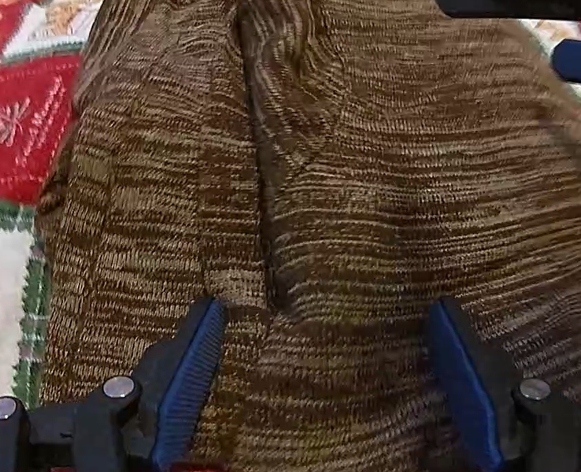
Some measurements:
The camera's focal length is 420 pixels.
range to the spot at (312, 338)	11.2 cm
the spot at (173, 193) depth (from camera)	13.1 cm
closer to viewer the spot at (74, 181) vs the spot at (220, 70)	The spot at (74, 181)
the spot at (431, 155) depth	14.5 cm
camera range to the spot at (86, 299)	11.6 cm
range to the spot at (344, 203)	12.6 cm
